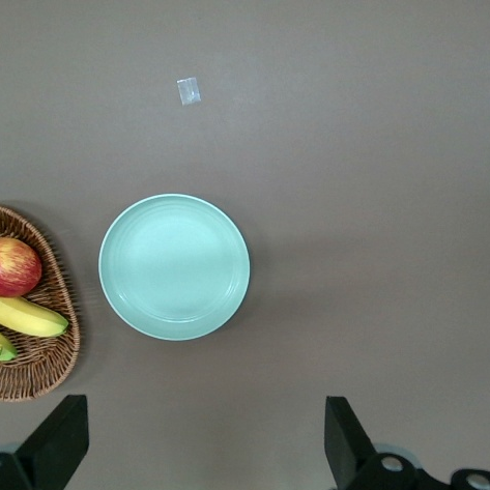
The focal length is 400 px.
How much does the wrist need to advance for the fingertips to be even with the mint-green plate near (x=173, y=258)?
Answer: ~382 millimeters
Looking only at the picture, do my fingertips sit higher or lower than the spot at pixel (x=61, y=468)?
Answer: higher
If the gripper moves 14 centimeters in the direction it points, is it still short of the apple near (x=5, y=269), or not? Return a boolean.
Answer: true
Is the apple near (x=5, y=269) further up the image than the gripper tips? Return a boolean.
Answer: true
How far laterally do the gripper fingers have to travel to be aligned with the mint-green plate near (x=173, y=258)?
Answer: 71 millimeters left
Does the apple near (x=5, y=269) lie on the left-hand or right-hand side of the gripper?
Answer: left
